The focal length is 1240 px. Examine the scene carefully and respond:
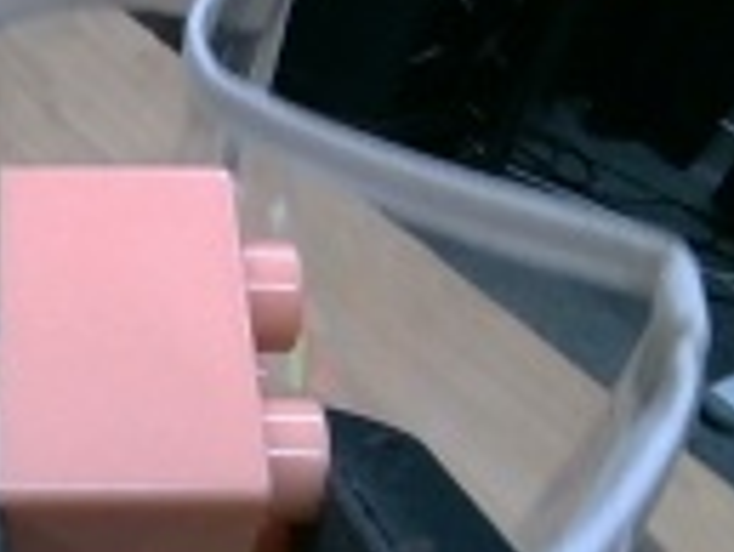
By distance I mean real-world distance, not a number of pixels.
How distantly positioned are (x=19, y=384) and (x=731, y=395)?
5.950 ft

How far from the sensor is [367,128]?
1.918m

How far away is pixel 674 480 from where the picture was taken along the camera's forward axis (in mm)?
540

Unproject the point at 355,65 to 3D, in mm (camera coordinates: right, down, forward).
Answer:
(-26, -297, 1861)

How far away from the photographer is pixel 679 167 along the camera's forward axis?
2.375m

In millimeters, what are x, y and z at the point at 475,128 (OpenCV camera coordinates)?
(155, -230, 2106)

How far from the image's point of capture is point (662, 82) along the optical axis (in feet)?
7.753

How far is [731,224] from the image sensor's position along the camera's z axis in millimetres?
2264

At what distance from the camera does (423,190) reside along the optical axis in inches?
9.10

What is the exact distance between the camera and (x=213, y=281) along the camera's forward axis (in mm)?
96

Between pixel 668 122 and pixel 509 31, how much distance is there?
437 mm

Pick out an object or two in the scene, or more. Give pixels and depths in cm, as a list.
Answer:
- pink brick (133,423): 8.7 cm

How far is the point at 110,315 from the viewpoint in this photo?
9.3cm

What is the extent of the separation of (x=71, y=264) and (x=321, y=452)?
0.079 feet
